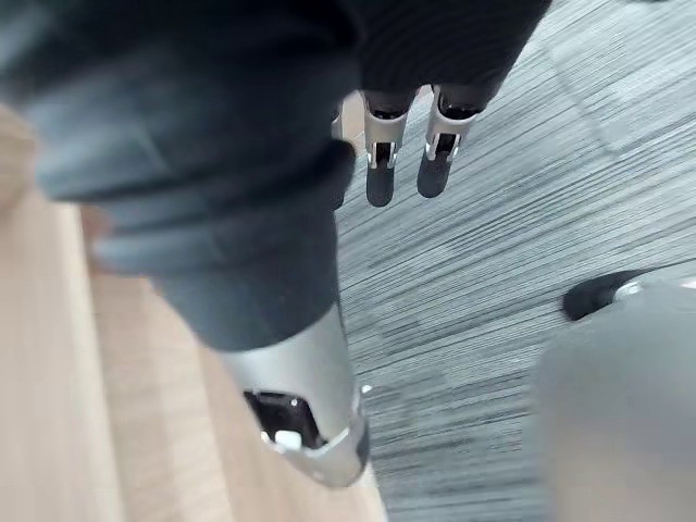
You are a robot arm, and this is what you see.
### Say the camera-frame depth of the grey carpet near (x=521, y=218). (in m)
0.553

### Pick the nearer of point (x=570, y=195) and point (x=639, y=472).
point (x=639, y=472)

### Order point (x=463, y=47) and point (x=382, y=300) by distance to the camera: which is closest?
point (x=463, y=47)

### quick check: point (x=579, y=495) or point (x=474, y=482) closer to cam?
point (x=579, y=495)

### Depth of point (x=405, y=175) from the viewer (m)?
0.665

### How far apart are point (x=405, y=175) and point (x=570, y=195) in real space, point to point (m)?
0.283

